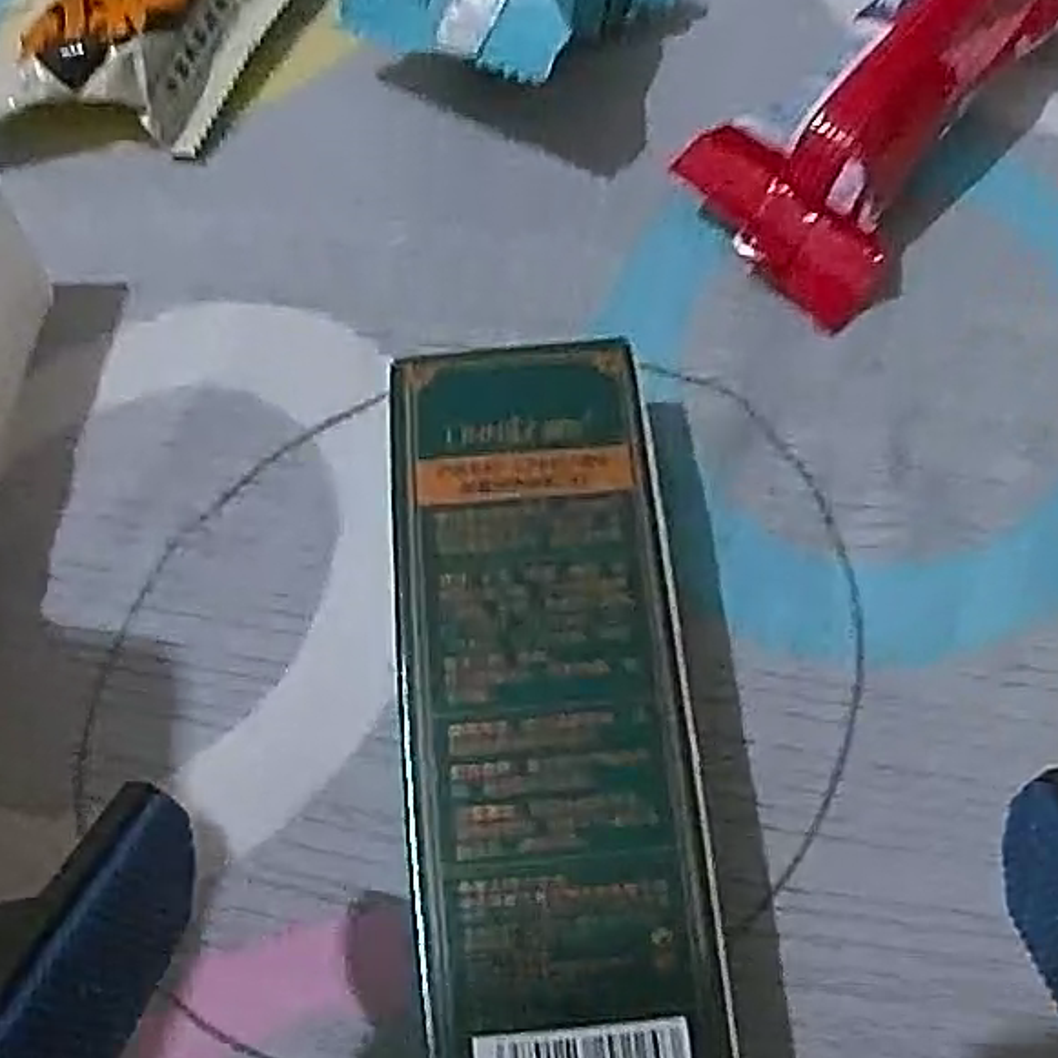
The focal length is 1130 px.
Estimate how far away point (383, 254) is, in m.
0.191
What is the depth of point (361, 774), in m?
0.152
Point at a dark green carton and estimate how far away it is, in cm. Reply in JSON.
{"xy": [583, 1055], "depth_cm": 11.7}
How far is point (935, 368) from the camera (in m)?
0.179
